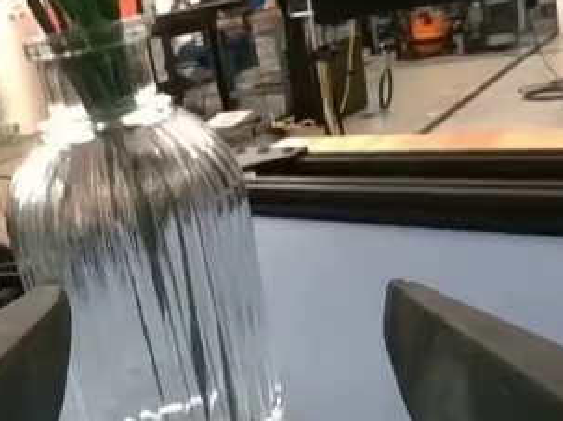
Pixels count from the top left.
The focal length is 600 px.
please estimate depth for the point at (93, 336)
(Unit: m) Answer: About 0.129 metres from the camera.
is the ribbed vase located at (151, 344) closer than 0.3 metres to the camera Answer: yes
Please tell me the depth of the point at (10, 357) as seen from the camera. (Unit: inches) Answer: It's about 2.8 inches away.
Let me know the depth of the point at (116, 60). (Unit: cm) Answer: Approximately 12.5 centimetres.
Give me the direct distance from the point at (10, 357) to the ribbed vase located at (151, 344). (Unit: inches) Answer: Roughly 2.4 inches.
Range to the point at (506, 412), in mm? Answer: Roughly 80 millimetres from the viewpoint.
